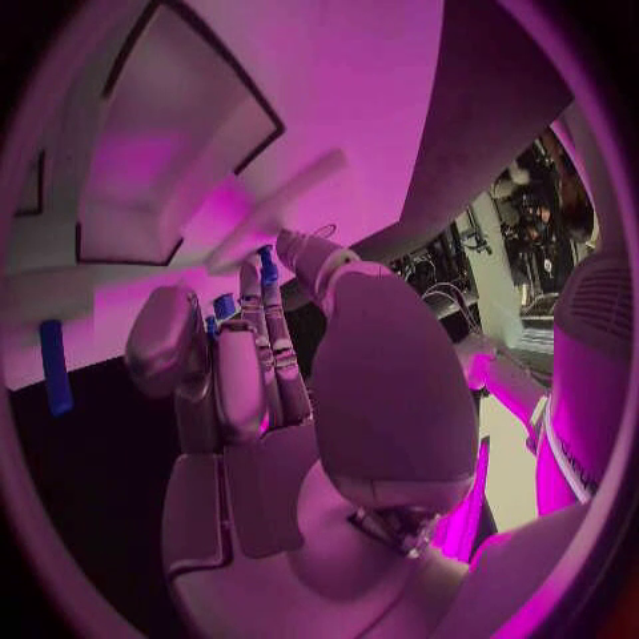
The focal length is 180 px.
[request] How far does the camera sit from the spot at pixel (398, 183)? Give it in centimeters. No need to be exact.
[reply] The camera is 12 centimeters from the spot at pixel (398, 183).
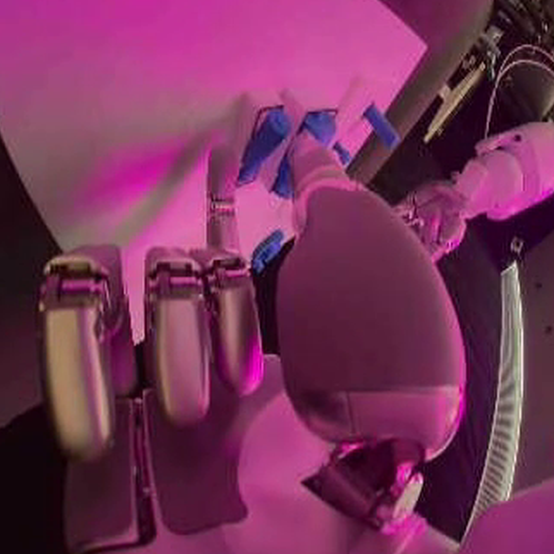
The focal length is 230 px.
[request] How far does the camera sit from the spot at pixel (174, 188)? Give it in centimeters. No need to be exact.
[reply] The camera is 13 centimeters from the spot at pixel (174, 188).
